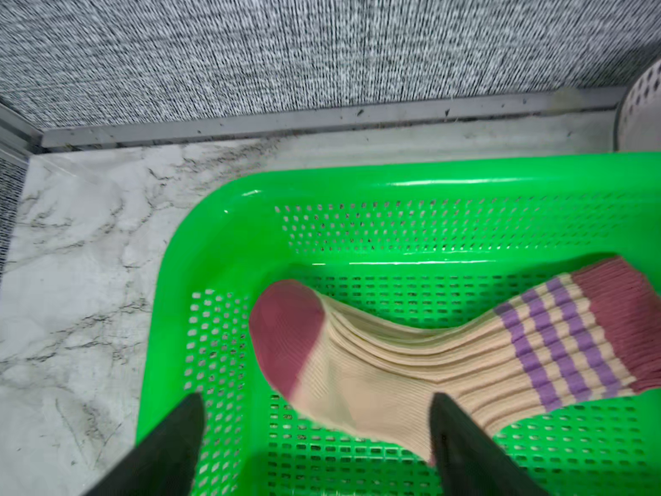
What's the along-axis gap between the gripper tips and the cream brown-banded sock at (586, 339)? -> 94 millimeters
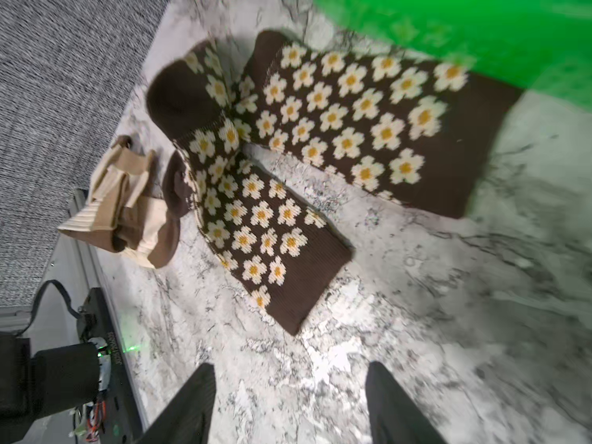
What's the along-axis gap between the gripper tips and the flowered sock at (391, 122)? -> 110 millimeters
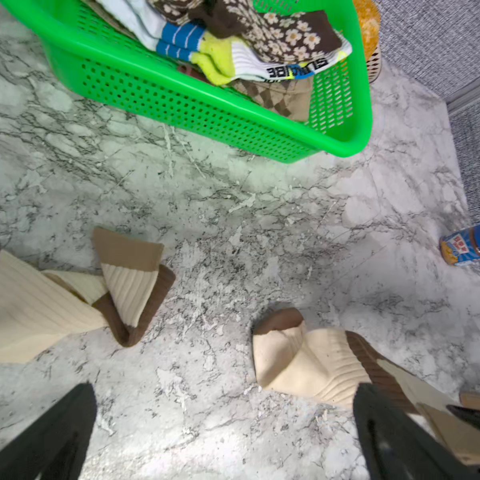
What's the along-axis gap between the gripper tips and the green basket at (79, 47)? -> 149 millimeters
